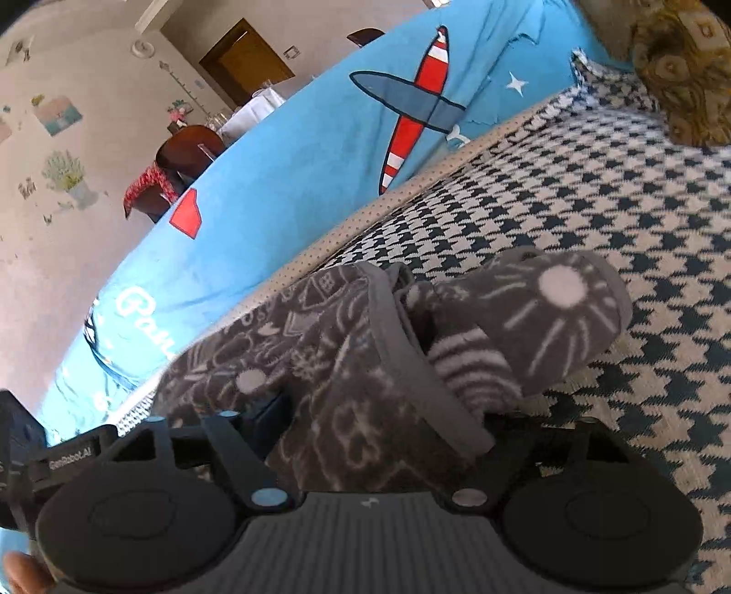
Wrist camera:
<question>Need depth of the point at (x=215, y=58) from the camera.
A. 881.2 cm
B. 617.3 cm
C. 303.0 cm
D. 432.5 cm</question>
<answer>C</answer>
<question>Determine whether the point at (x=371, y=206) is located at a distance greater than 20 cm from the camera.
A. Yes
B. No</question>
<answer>A</answer>
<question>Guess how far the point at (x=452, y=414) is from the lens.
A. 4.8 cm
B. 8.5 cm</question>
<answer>B</answer>
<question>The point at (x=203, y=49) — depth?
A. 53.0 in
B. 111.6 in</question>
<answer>B</answer>
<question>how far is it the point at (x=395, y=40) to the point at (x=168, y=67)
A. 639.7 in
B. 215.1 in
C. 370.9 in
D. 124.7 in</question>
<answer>D</answer>
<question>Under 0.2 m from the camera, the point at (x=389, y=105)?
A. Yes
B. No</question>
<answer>B</answer>
